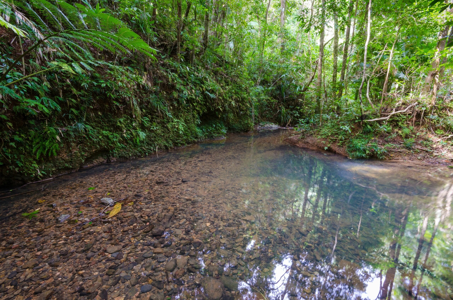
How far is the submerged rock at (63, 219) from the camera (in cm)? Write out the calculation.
Opposite edges: (57, 223), (68, 214)
Actual span ~ 17.7 cm
Span in pixels = sqrt((68 - 57)**2 + (223 - 214)**2) = 14 px
Focal length ~ 180 px
Depth = focal length * actual span / span in pixels = 180 * 17.7 / 14 = 227.6 cm
